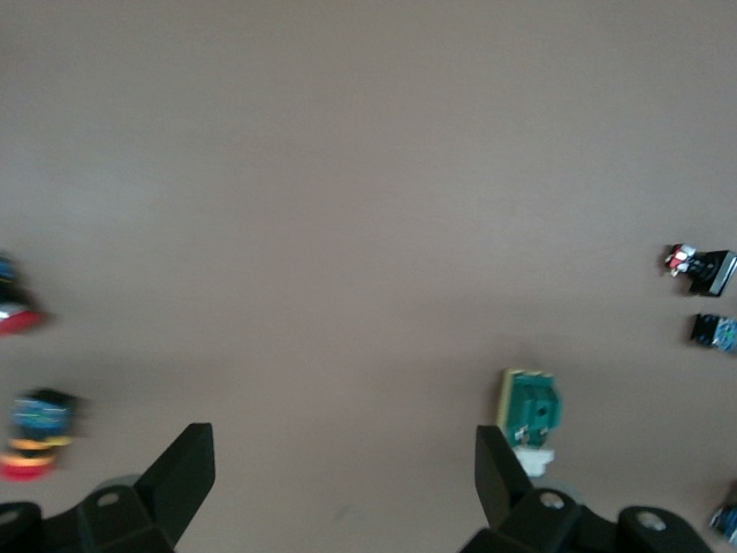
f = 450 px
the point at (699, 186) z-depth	0.503 meters
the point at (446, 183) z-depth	0.461 meters
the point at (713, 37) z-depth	0.490 meters
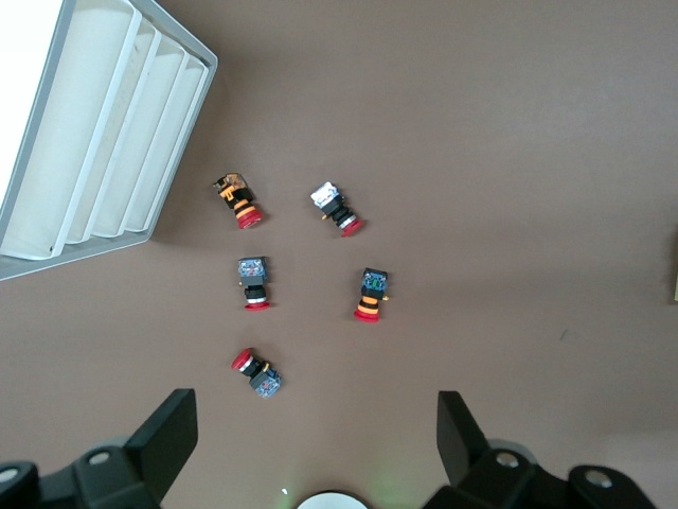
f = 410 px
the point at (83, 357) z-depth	0.666 meters
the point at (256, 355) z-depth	0.653 meters
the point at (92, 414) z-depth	0.684 meters
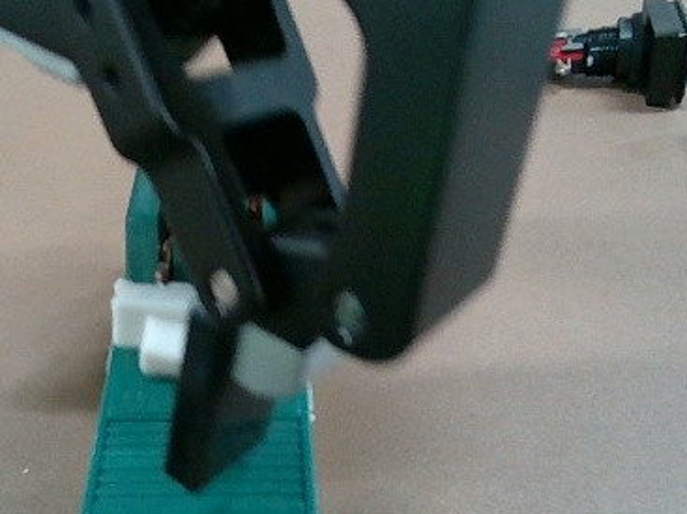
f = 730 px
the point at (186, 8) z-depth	0.097 meters
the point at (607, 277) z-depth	0.236 meters
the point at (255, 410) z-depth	0.121 meters
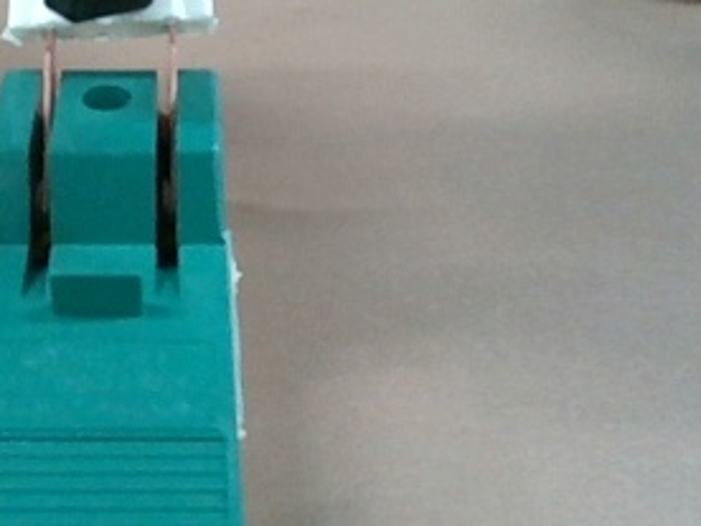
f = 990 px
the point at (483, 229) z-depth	0.231 meters
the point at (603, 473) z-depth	0.182 meters
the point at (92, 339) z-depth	0.150 meters
